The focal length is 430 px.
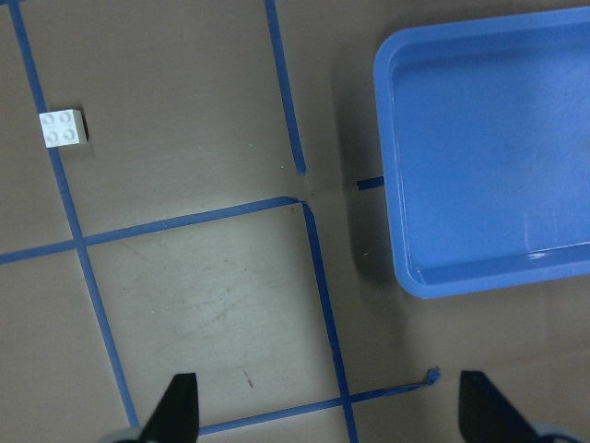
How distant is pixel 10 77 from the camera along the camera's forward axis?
0.416 m

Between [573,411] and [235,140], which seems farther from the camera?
[573,411]

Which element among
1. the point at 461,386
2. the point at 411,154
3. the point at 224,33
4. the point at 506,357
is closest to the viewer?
the point at 461,386

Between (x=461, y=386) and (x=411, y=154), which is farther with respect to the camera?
(x=411, y=154)

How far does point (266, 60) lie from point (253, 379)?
34.3 centimetres

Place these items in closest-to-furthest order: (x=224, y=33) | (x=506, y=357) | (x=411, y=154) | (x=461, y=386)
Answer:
1. (x=461, y=386)
2. (x=224, y=33)
3. (x=411, y=154)
4. (x=506, y=357)

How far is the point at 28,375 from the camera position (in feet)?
1.536

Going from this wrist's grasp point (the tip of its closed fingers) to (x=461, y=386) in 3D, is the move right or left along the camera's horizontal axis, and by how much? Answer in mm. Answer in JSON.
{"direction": "right", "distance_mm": 43}

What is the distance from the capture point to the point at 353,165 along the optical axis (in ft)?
1.461

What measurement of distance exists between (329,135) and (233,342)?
0.813 feet

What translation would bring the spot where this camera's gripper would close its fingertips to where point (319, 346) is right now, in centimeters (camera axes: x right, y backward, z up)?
(1.2, -31.8, -8.0)

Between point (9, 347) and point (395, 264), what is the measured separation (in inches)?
16.63

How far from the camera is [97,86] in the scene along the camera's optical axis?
1.382 feet

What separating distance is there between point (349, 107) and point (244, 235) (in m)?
0.171

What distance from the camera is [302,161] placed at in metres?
0.443

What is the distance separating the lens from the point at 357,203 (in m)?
0.453

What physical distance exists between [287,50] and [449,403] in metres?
0.432

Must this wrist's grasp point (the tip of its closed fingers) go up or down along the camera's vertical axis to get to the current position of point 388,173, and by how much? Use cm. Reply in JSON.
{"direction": "up", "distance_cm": 10.5}

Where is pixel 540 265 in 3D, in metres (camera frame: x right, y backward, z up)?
(0.255, -0.448, -0.044)

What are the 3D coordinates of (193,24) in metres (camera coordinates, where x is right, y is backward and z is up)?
(-0.101, -0.415, 0.193)

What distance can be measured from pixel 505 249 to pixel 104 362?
0.457 metres

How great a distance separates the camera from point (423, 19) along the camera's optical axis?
1.390 feet

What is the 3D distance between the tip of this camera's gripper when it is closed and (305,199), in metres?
0.301

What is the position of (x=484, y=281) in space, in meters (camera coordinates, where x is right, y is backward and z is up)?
(0.193, -0.442, -0.060)

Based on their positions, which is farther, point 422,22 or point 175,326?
point 175,326

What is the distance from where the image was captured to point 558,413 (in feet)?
1.665

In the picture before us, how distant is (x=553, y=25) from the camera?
1.320ft
